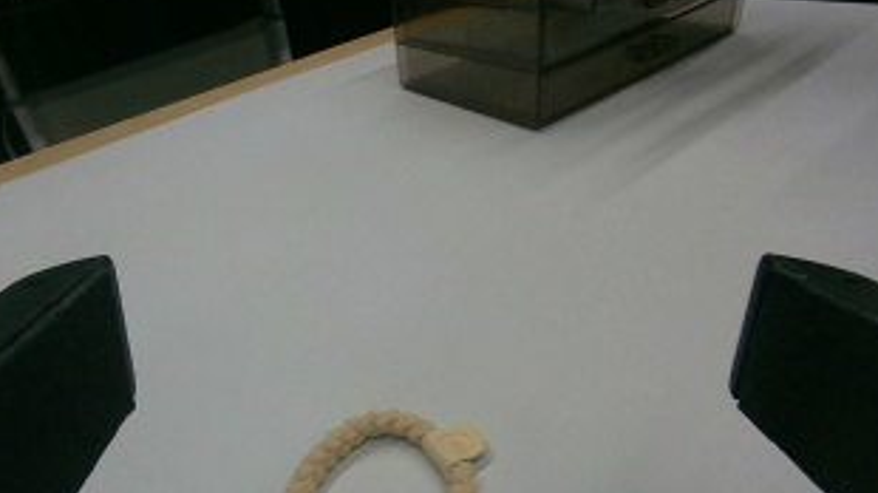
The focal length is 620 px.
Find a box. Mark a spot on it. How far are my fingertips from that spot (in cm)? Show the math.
Where the fingertips would meet: pixel (443, 308), depth ≈ 11.2 cm
Box: pixel (531, 35), depth ≈ 35.2 cm
Ahead = object depth - fingertip depth = 35.2 - 11.2 = 24.0 cm
Right of the fingertips ≈ 7.2 cm
Down from the fingertips ≈ -15.3 cm
Distance = √(ahead² + right² + down²) = √(24.0² + 7.2² + (-15.3)²) = 29.4 cm
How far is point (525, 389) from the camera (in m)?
0.215
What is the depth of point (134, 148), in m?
0.438
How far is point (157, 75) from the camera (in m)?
1.629
